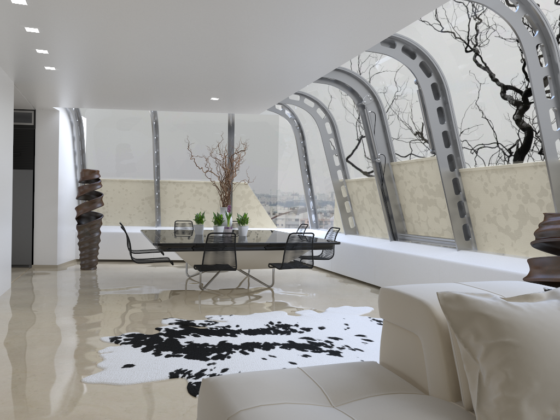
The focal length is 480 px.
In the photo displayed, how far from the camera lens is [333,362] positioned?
151 inches

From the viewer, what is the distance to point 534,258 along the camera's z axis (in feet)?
12.3

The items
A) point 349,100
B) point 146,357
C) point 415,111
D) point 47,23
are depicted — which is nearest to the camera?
point 146,357

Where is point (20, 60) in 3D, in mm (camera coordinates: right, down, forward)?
(-3080, -1775, 5757)

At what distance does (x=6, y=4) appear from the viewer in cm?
411

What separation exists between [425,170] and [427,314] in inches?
188

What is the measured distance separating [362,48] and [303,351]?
3.11 metres

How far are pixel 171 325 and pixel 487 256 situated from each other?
141 inches

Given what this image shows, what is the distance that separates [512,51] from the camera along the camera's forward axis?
4823mm

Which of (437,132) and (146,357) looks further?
(437,132)

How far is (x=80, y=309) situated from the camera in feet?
18.3

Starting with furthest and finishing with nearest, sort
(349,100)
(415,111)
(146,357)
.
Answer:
(349,100), (415,111), (146,357)

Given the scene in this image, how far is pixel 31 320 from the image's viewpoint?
16.5 ft

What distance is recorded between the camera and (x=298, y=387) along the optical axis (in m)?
2.02

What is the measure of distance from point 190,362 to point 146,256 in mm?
6636

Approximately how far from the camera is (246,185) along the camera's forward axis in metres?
10.4

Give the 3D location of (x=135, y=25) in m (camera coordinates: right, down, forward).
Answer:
(-1.35, -1.73, 4.54)

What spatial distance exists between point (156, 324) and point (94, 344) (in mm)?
816

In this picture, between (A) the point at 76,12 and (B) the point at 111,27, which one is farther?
(B) the point at 111,27

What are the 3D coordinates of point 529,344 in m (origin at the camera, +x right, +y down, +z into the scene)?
(0.87, 0.47, 1.69)

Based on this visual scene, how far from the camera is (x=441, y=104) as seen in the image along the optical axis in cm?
590

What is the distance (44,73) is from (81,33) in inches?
73.8
